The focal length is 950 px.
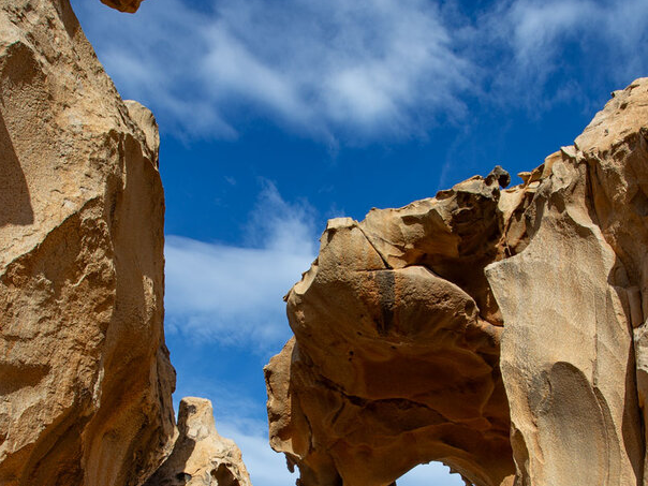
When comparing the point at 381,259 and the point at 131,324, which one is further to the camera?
the point at 381,259

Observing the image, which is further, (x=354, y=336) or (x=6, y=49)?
(x=354, y=336)

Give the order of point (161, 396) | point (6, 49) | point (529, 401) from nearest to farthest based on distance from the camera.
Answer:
1. point (6, 49)
2. point (529, 401)
3. point (161, 396)

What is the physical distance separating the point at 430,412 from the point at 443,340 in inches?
68.8

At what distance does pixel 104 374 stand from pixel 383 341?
13.9ft

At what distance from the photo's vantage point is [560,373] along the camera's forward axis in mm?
6456

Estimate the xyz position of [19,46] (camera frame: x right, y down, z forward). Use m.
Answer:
(-1.78, -1.14, 5.68)

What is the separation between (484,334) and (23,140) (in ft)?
18.6

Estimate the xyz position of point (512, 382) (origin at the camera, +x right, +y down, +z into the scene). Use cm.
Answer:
(136, 101, 677)

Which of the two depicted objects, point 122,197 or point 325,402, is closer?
point 122,197

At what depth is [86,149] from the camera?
5.85 metres

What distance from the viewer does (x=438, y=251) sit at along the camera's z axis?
32.0 feet

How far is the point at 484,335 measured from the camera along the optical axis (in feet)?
32.5

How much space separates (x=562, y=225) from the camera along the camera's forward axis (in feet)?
22.5

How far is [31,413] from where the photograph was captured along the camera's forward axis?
213 inches

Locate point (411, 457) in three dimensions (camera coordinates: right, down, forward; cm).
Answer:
(114, 280, 1218)

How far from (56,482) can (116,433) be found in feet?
3.25

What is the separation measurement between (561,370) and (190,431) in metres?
4.30

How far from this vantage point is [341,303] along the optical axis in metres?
9.72

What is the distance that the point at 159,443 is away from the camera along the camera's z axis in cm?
790

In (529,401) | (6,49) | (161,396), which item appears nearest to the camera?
(6,49)

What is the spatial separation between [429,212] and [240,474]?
3.21 meters

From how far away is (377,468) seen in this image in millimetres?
12093
